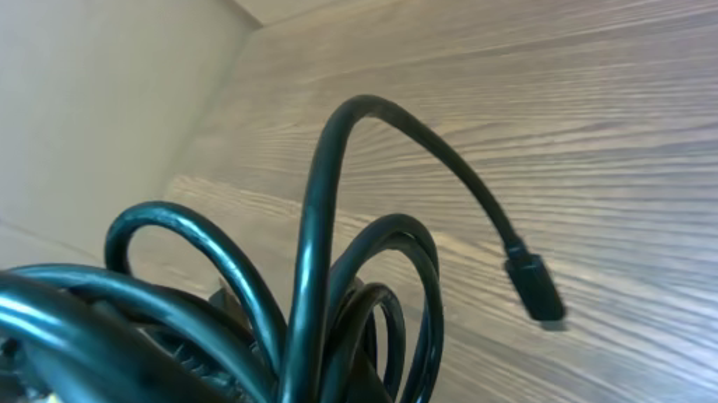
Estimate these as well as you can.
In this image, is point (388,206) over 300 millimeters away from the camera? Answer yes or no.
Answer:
Yes
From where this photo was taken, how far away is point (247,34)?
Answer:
1015 millimeters
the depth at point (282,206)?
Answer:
624 millimeters
